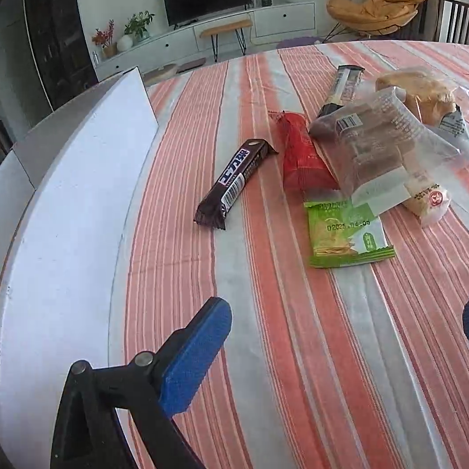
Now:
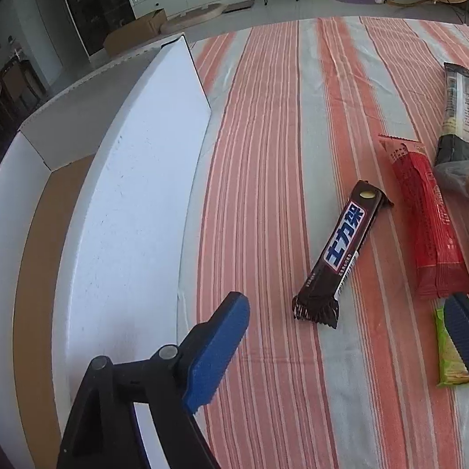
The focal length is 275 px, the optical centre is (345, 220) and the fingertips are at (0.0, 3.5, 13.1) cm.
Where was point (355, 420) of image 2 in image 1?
[239, 306]
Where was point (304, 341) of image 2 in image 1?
[203, 243]
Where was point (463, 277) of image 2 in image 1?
[326, 178]
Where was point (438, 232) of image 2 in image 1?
[300, 149]
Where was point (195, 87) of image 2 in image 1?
[145, 106]
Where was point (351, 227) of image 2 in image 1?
[238, 161]
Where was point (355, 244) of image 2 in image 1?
[241, 169]
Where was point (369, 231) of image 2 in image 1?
[256, 166]
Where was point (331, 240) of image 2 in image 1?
[224, 170]
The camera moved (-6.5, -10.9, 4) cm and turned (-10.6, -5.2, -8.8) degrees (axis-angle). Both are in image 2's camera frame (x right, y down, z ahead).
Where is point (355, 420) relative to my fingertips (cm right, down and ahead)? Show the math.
Same point in image 1: (239, 306)
Lens distortion: too large to triangulate
Depth by eye ≈ 13.5 cm
Right of the camera ≈ 0.7 cm
Down from the camera ≈ 12.2 cm
From the fingertips = (right, down, depth) - fingertips = (0.7, 12.2, 13.5) - (0.0, 3.5, 13.1) = (0.7, 8.7, 0.4) cm
Between the fingers? no
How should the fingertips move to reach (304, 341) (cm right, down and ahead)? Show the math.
Same point in image 1: (203, 243)
Lens distortion: large, but it mostly cancels out here
With the camera's turn undone = (203, 243) rotated by (10.6, 5.2, 8.8) degrees = (234, 173)
Parallax in y = 173 - 341 = -168 px
Pixels from centre = 173 - 220 = -47 px
Depth = (focal length * move down - pixels from centre * move ahead) / parallax = (275 * (-10.9) - (-47) * 4) / (-168) = (-2997.5 - (-188)) / (-168) = -2809.5 / (-168) = 16.7 cm
Right of the camera ≈ -2.7 cm
Down from the camera ≈ 8.0 cm
From the fingertips = (right, down, depth) - fingertips = (-2.7, 8.0, 16.7) - (0.0, 3.5, 13.1) = (-2.7, 4.5, 3.6) cm
Between the fingers? no
